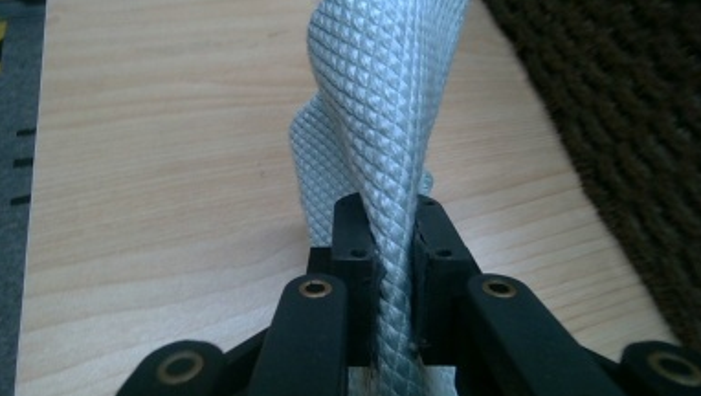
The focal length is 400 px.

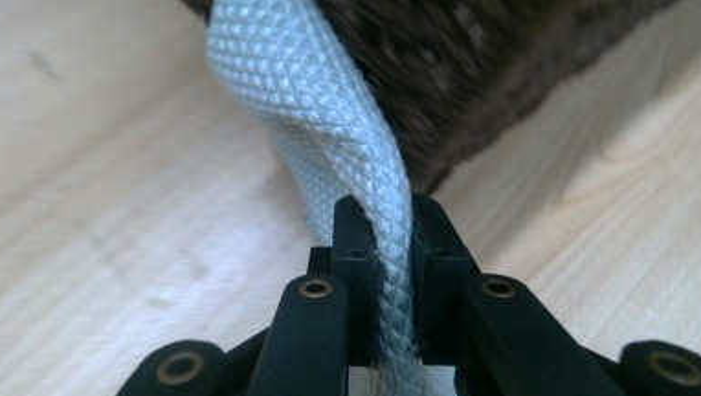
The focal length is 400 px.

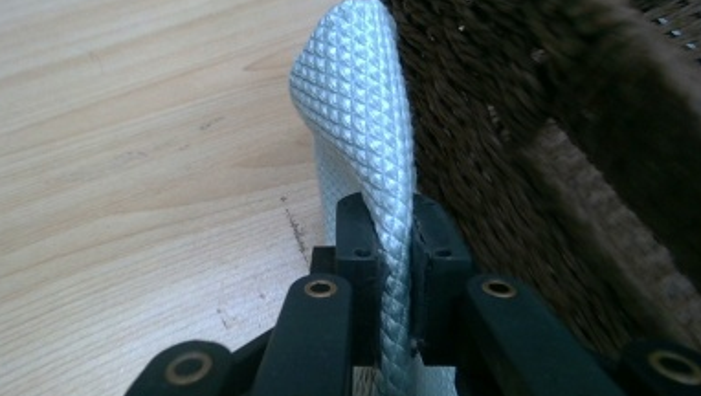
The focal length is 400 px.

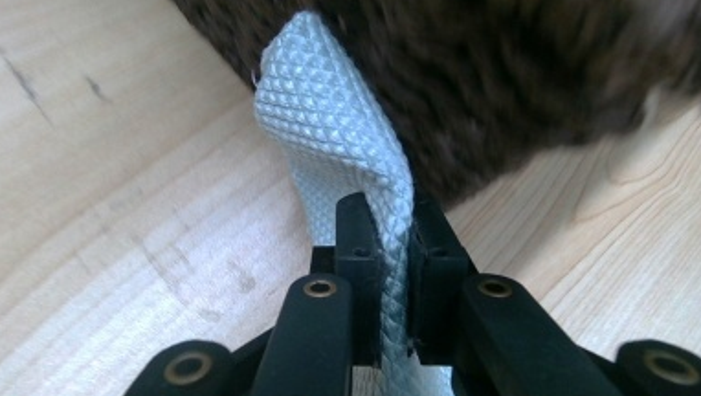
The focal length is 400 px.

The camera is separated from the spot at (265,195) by 15 centimetres.
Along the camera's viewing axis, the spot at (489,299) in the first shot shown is 7 centimetres out.
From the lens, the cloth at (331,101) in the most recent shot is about 9 centimetres away.
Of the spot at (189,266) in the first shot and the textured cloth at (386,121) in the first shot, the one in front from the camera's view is the textured cloth at (386,121) in the first shot.
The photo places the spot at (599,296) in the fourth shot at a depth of 16 centimetres.
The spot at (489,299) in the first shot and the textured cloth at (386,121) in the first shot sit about 4 centimetres from each other.
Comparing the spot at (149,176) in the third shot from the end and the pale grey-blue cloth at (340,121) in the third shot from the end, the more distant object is the spot at (149,176) in the third shot from the end.
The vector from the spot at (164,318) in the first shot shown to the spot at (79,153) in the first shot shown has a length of 10 centimetres.
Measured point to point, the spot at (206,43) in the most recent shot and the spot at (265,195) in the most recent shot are 7 centimetres apart.
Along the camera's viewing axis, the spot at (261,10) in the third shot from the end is 9 centimetres out.
